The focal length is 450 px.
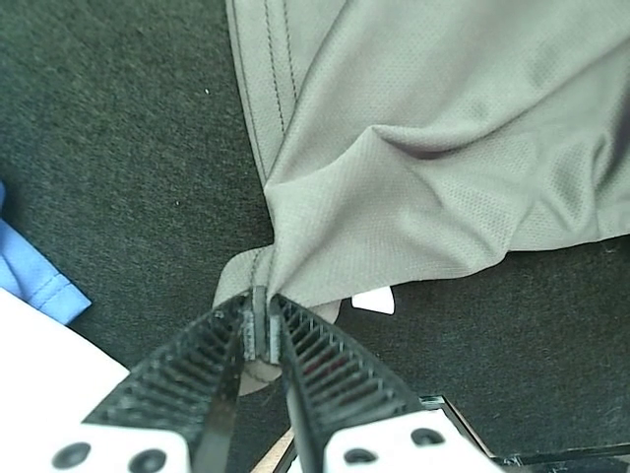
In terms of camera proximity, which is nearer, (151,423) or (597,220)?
(151,423)

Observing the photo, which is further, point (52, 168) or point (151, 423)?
point (52, 168)

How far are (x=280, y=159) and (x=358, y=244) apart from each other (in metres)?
0.04

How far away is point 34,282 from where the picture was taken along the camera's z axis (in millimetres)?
185

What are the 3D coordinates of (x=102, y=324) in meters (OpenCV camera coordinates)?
(-0.092, 0.043, 0.205)

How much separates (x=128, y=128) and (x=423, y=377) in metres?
0.17

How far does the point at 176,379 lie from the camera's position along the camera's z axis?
9.2 cm

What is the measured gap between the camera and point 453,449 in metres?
0.07

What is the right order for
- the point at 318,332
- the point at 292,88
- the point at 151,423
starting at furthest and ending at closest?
the point at 292,88 > the point at 318,332 > the point at 151,423

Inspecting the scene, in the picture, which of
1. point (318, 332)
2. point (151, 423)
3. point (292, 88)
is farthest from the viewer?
point (292, 88)

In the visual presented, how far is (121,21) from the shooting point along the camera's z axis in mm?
157

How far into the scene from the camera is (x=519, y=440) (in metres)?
0.24

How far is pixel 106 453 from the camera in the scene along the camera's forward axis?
7.0 centimetres

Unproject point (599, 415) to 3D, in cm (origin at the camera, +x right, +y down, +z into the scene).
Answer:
(15.5, 9.7, 23.3)

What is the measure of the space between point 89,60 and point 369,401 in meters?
0.15

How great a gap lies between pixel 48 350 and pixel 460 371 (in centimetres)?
18.6

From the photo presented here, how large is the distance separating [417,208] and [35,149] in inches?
5.79

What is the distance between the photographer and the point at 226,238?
0.620 feet

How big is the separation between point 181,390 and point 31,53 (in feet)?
0.46

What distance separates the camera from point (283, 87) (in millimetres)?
155

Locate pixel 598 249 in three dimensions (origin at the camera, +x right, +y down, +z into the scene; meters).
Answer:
(0.126, 0.008, 0.192)

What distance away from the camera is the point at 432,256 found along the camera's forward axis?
164mm

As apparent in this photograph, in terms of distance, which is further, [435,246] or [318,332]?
[435,246]
